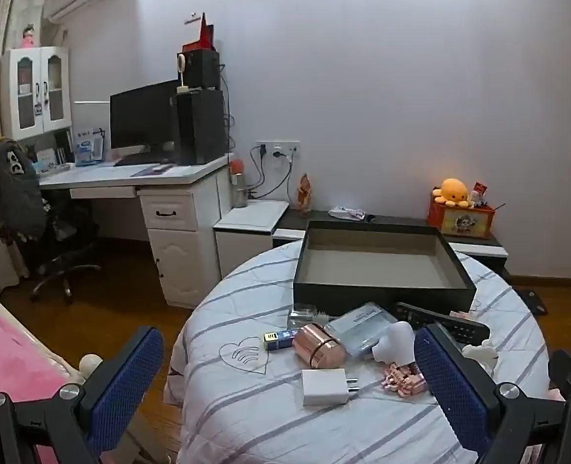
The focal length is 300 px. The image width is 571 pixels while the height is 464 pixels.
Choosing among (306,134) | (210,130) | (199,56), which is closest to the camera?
(199,56)

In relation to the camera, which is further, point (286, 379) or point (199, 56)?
point (199, 56)

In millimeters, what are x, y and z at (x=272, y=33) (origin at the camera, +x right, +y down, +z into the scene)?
(-69, -1074, 1379)

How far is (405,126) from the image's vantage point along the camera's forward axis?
1.435 metres

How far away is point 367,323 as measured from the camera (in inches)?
14.65

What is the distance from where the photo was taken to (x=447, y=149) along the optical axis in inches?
56.00

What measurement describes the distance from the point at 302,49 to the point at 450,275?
1.398 metres

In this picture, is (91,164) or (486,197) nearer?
(486,197)

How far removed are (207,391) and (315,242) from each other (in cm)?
39.8

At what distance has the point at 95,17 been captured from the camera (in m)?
1.482

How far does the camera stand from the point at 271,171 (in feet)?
5.542

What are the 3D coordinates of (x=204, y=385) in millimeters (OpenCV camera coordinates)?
(-98, 185, 322)

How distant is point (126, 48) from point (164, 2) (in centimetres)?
41.1

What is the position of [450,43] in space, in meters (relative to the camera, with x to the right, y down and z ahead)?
(0.867, -1.001, 1.189)

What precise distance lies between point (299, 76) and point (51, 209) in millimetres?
1596

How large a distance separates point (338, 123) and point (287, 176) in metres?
0.415

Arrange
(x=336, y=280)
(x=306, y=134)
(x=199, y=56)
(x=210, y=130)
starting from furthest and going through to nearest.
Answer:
(x=306, y=134)
(x=210, y=130)
(x=199, y=56)
(x=336, y=280)

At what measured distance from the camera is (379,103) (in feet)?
4.660

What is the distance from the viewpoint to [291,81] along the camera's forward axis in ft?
4.827

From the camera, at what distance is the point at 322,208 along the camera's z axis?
1.718m

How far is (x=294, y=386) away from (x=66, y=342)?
1528 millimetres

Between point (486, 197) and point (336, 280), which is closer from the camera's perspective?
point (336, 280)

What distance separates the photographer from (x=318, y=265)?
56.7cm
